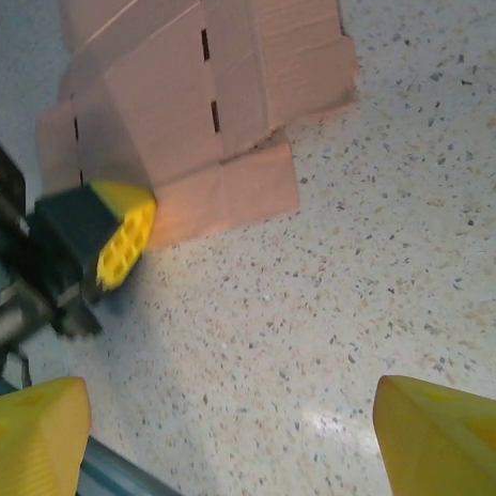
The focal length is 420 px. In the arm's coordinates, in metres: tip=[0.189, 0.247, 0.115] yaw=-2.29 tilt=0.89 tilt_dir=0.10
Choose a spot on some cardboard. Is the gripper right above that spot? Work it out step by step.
Cardboard: pixel (186, 73)
Spot straight below the gripper: (404, 345)
Error right in the image ~ -0.125 m
Error up in the image ~ 0.161 m
Image right, in the arm's axes = (cos(yaw), sin(yaw)) = (cos(-2.29), sin(-2.29)) = (-0.659, -0.752)
Image up, in the arm's axes = (-sin(yaw), cos(yaw)) = (0.752, -0.659)
Move = error right * image right + error up * image up = -0.125 * (-0.659, -0.752) + 0.161 * (0.752, -0.659) = (0.203, -0.012) m
New position = tip + move = (0.189, 0.247) + (0.203, -0.012) = (0.392, 0.235) m
Length of the move = sqrt(0.203**2 + (-0.012)**2) = 0.203 m
Lined up (within 0.02 m)? 0.203 >= 0.02, so no
